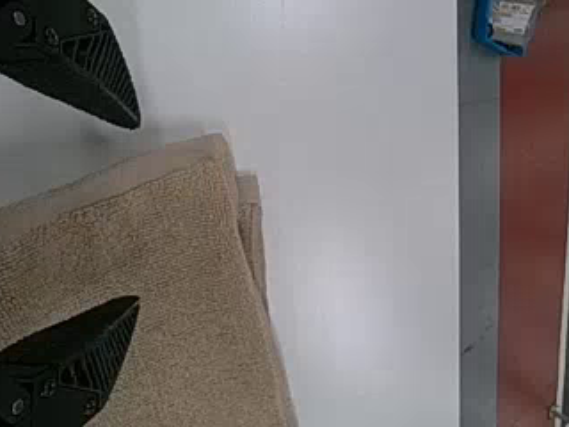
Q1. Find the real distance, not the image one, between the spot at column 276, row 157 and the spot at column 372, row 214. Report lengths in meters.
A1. 0.099 m

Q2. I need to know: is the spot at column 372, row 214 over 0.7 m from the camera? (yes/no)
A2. no

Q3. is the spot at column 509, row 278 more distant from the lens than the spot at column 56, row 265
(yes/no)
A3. yes

